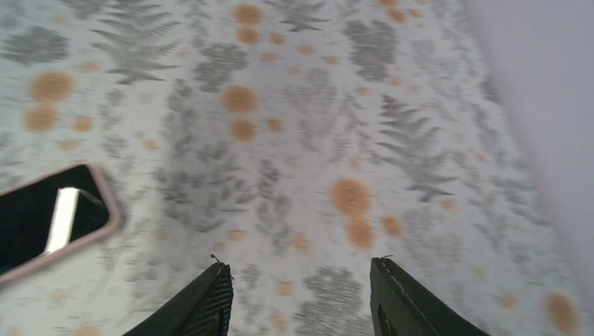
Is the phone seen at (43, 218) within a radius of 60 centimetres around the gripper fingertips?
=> yes
